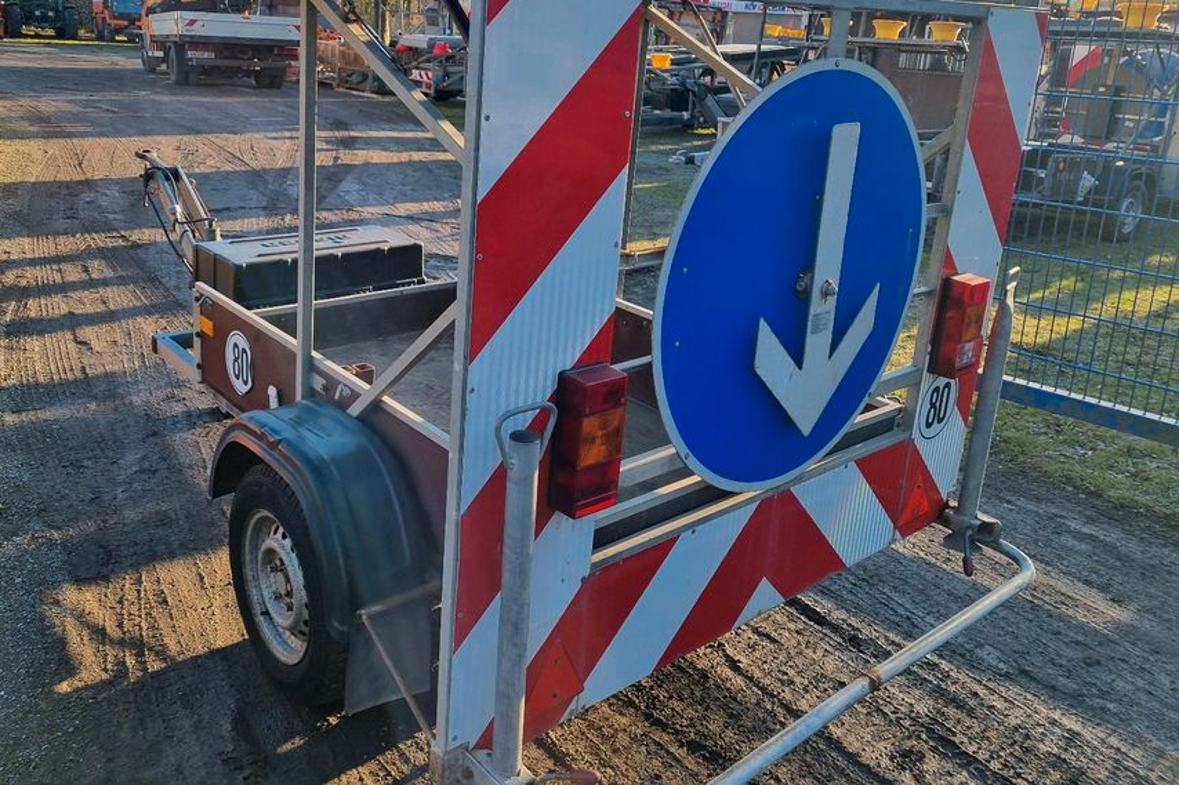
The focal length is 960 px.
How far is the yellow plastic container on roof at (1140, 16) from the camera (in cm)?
511.3
